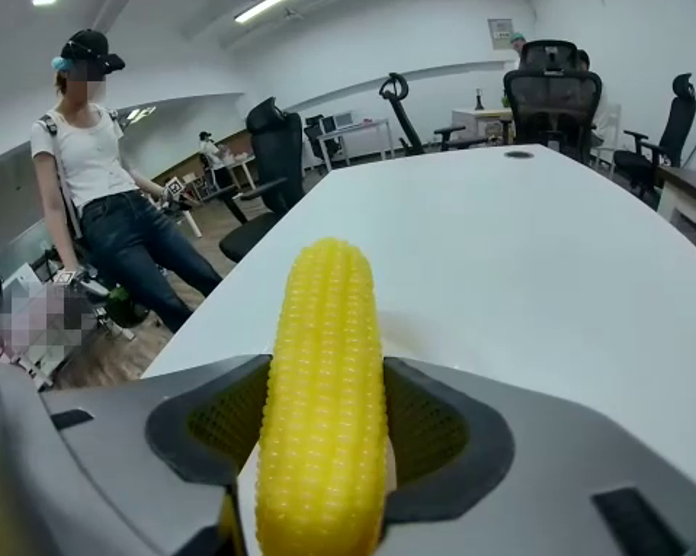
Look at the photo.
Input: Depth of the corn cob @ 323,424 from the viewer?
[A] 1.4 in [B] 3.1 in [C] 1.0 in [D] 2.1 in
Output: B
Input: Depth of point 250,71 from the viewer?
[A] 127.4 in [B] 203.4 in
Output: A
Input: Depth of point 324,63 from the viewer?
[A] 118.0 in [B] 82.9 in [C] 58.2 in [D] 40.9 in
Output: A
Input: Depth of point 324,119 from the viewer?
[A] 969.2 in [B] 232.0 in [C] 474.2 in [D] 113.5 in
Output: D
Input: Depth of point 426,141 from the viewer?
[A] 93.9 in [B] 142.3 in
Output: B
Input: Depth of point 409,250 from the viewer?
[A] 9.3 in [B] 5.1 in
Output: A
